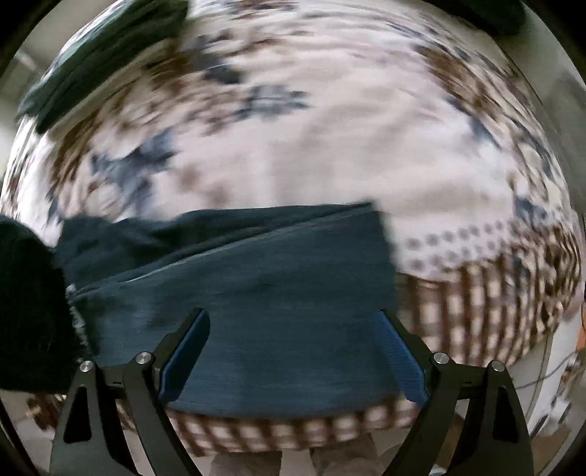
[request] The spot at (143, 207) or the spot at (365, 328): which one is farther away from the camera?
[reply] spot at (143, 207)
[request] Is the spot at (181, 384) less than 5 cm from the camera? Yes or no?
[reply] No.
[request] Compute the depth of the spot at (345, 187) in camera coordinates. Give it in cm. Number only.
[reply] 16.9
[request] Could you estimate how far the spot at (415, 181) is from the camera in cm? Number only.
[reply] 16.5
[request] distance camera the spot at (365, 254)
Give it in cm. Number only.
[reply] 16.2
[request] Guess how far the spot at (327, 197) is from the lens. Give it in cm. Number only.
[reply] 17.0
